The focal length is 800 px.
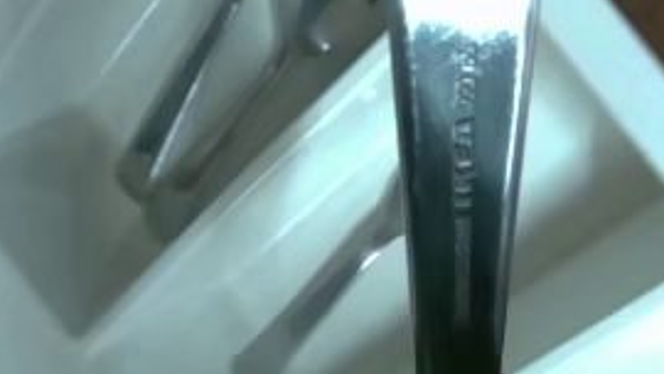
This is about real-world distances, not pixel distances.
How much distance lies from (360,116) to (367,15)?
3.6 cm

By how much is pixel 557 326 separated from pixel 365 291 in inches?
3.81

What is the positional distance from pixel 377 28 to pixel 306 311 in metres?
0.129

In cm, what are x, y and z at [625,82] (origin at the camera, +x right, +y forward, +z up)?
(7.4, 19.3, 2.6)

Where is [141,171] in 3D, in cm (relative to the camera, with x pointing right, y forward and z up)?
(-8.1, 36.1, 0.8)

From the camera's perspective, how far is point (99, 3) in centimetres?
32.1

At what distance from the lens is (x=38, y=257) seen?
360 mm

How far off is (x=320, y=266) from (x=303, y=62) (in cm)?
8.5

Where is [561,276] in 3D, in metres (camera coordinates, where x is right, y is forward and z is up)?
(0.078, 0.266, -0.031)

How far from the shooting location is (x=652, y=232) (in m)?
0.235

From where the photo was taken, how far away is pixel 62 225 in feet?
1.205

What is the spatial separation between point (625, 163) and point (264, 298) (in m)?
0.170

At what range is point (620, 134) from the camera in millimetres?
246

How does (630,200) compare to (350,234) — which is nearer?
(630,200)

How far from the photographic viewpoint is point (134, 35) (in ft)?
1.122

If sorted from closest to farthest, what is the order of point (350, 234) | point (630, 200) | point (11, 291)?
point (630, 200), point (350, 234), point (11, 291)

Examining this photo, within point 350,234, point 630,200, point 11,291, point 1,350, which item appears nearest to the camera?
point 630,200

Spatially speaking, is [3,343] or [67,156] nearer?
[67,156]

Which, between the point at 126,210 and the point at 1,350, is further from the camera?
the point at 1,350

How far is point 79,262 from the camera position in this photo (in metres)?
0.363

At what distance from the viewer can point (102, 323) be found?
347mm

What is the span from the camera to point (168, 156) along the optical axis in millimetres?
348

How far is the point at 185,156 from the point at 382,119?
0.096 metres
